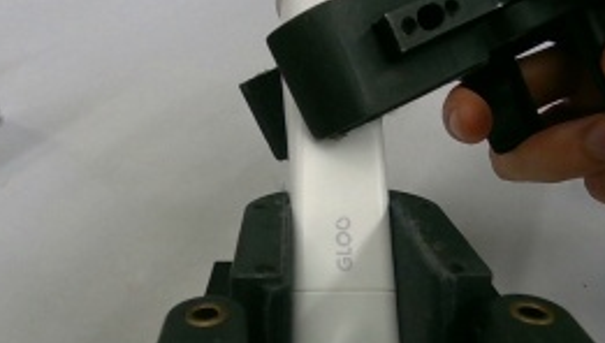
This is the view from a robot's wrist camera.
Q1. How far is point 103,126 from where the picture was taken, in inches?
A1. It's about 9.9 inches away.

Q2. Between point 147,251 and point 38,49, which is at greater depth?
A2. Point 38,49 is deeper.

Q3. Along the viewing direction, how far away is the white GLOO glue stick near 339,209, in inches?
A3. About 3.4 inches.

